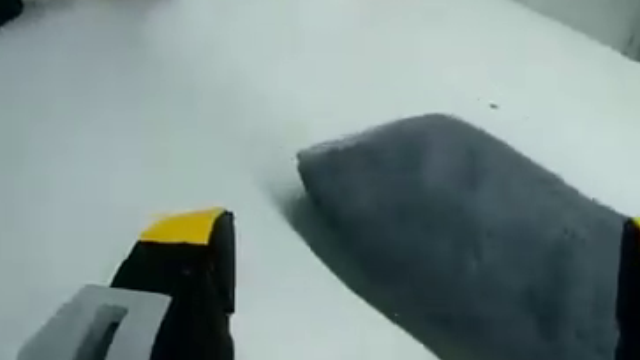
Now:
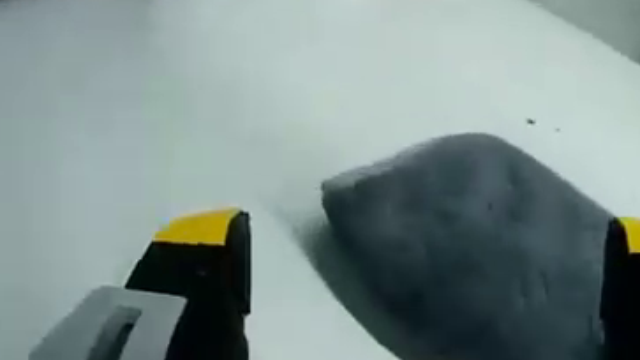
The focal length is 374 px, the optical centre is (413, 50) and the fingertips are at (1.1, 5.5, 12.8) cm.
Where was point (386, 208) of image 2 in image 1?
[355, 177]
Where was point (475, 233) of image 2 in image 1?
[437, 200]
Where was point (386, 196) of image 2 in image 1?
[354, 167]
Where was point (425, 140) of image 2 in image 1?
[390, 121]
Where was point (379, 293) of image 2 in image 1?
[354, 250]
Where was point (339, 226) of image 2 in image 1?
[313, 190]
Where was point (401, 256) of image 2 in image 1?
[371, 218]
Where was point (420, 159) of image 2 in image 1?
[381, 137]
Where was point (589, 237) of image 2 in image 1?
[560, 210]
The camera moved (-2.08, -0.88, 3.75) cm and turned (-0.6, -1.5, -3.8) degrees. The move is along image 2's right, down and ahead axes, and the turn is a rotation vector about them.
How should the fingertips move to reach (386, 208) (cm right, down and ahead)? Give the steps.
In image 1: (355, 177)
Lens distortion: small
With the camera's turn undone = (355, 177) rotated by (0.6, 1.5, 3.8) degrees = (357, 168)
Parallax in y = 168 - 208 = -40 px
Pixels from centre = 168 - 50 = 118 px
Depth = (focal length * move down - pixels from centre * move ahead) / parallax = (374 * (-0.88) - 118 * 3.75) / (-40) = (-329.12 - 442.5) / (-40) = -771.62 / (-40) = 19.3 cm
Right of the camera ~ -1.5 cm
Down from the camera ~ 8.7 cm
From the fingertips = (right, down, depth) - fingertips = (-1.5, 8.7, 19.3) - (1.1, 5.5, 12.8) = (-2.6, 3.2, 6.5) cm
Would closing now pinch that exact spot? no
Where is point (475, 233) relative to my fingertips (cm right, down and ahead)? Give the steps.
In image 1: (437, 200)
Lens distortion: too large to triangulate
Depth by eye ~ 19.5 cm
Right of the camera ~ 3.5 cm
Down from the camera ~ 10.6 cm
From the fingertips = (right, down, depth) - fingertips = (3.5, 10.6, 19.5) - (1.1, 5.5, 12.8) = (2.4, 5.1, 6.7) cm
Would closing now pinch that exact spot? no
